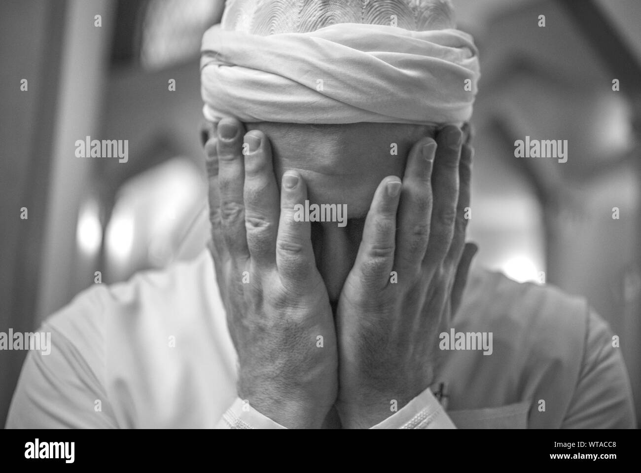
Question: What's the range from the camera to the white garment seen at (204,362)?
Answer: Around 80.1 cm

